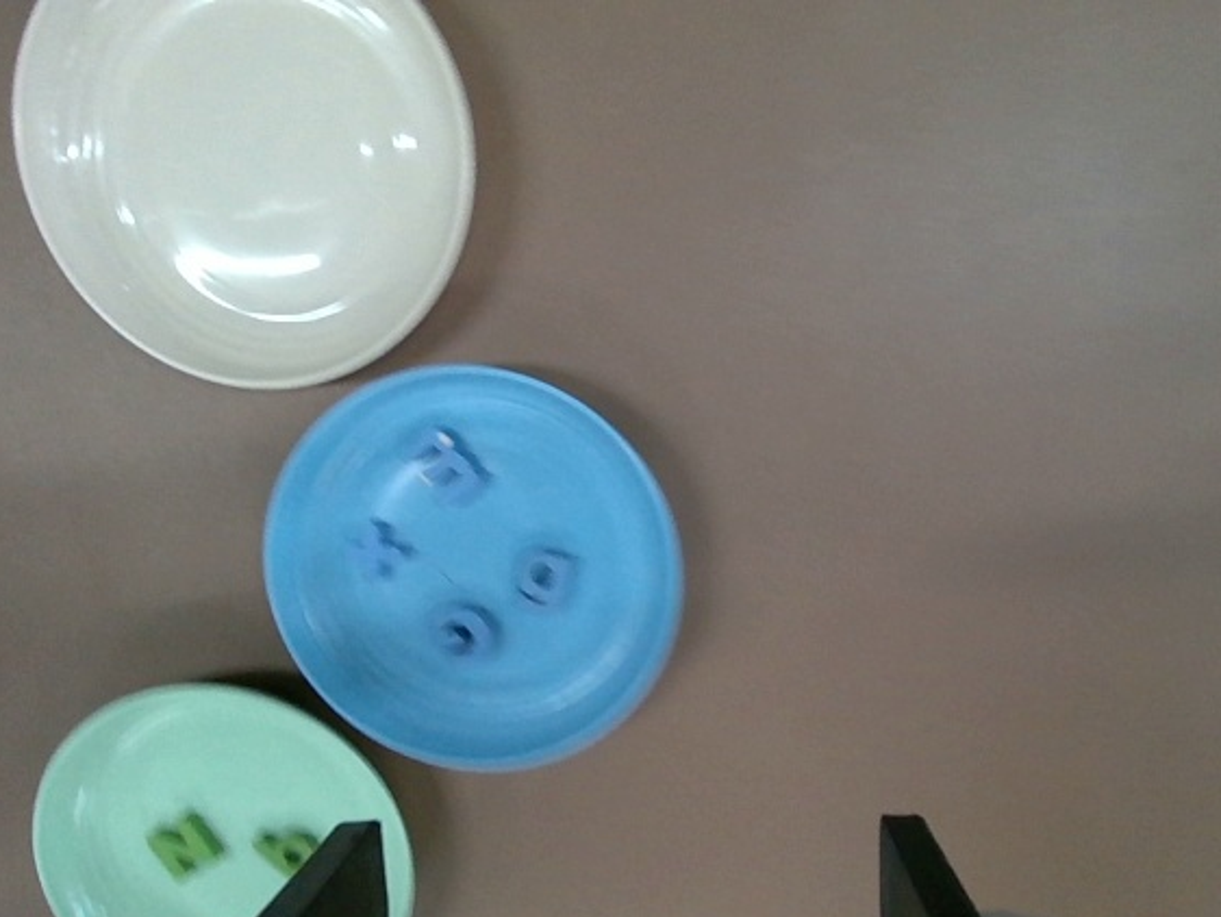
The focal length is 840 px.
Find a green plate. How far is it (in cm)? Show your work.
Position in the image: (187, 798)
Edge pixels: (33, 830), (407, 840)
Size in pixels = sqrt((407 - 33)^2 + (840 - 830)^2) = 374 px
True size: about 19.3 cm
Distance = focal length * true size / size in pixels = 840 * 19.3 / 374 = 43.3 cm
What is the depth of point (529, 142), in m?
0.383
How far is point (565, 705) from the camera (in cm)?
42.4
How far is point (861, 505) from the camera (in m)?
0.416
